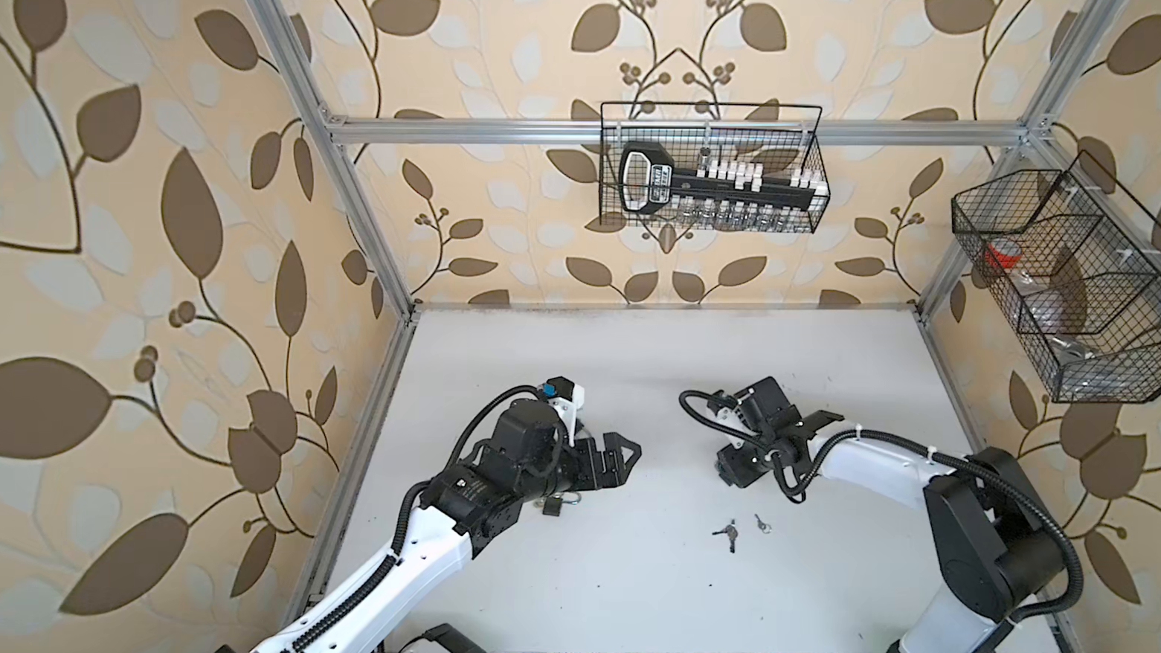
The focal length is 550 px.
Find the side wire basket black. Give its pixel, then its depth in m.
(1107, 308), 0.743 m
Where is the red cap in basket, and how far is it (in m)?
(1002, 253), 0.893 m
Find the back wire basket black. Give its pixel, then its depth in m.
(665, 167), 0.840 m
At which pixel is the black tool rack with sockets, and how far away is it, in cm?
(718, 193), 86.7 cm
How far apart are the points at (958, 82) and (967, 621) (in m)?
0.814
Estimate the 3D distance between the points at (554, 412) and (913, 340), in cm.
91.4
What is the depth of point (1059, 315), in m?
0.809
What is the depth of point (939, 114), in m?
0.925
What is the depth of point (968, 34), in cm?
82.8
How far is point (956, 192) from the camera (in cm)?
86.3
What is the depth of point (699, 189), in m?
0.854
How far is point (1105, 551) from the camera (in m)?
0.798
